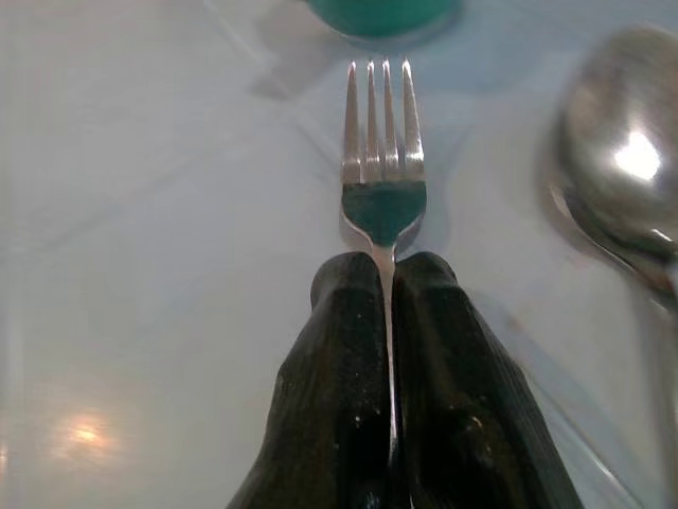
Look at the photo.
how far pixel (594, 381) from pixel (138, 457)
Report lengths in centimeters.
9.6 cm
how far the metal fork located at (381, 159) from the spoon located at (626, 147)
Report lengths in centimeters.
6.3 cm
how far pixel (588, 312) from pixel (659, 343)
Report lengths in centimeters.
1.4 cm
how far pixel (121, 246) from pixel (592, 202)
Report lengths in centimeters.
12.8 cm
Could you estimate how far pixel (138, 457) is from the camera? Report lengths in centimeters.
9.0 cm
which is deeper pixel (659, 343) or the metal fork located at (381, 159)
The metal fork located at (381, 159)
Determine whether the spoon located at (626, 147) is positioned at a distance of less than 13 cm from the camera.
Yes
